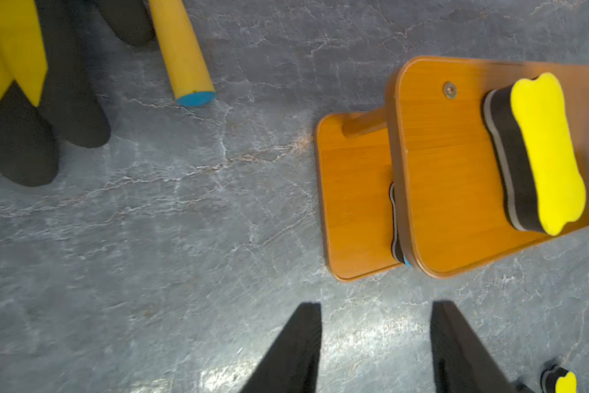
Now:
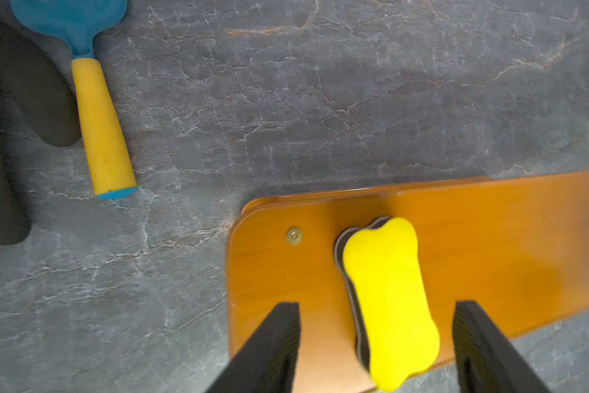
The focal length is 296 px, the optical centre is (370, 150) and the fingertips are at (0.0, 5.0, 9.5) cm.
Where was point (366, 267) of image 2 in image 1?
[531, 113]
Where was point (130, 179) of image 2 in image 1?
[209, 84]
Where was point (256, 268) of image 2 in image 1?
[422, 117]
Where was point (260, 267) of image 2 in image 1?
[424, 117]
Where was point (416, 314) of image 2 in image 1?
[569, 165]
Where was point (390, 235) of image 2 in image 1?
[545, 86]
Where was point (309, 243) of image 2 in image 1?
[461, 100]
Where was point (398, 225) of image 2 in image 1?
[549, 78]
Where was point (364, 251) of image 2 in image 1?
[528, 98]
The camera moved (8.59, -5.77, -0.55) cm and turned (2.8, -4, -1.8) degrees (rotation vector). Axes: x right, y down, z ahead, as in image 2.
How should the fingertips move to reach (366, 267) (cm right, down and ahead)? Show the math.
In image 1: (531, 113)
Lens distortion: small
Corrected for the turn = (531, 113) rotated by (-2.8, 4, 1.8) degrees = (559, 132)
Disparity in x = 559 - 366 = 193 px
Pixels from centre = 559 - 370 = 189 px
Depth = (focal length · move right - pixels from centre · move ahead) / disparity = (296 · 8.59 - 189 · (-0.55)) / 193 = (2542.64 - (-103.95)) / 193 = 2646.59 / 193 = 13.7 cm
Right of the camera ≈ -0.2 cm
Down from the camera ≈ 5.1 cm
Offset = (right, down, depth) - fingertips = (-0.2, 5.1, 13.7) - (0.0, 5.0, 9.5) = (-0.2, 0.1, 4.2) cm
Between the fingers? no
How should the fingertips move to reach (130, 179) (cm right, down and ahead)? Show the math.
In image 1: (209, 84)
Lens distortion: small
Corrected for the turn = (209, 84) rotated by (-2.8, 4, 1.8) degrees = (238, 97)
Disparity in x = 238 - 130 = 108 px
Pixels from centre = 238 - 370 = -132 px
Depth = (focal length · move right - pixels from centre · move ahead) / disparity = (296 · 8.59 - (-132) · (-0.55)) / 108 = (2542.64 - 72.6) / 108 = 2470.04 / 108 = 22.9 cm
Right of the camera ≈ -18.7 cm
Down from the camera ≈ 2.1 cm
Offset = (right, down, depth) - fingertips = (-18.7, 2.1, 22.9) - (0.0, 5.0, 9.5) = (-18.7, -2.9, 13.4) cm
Between the fingers? no
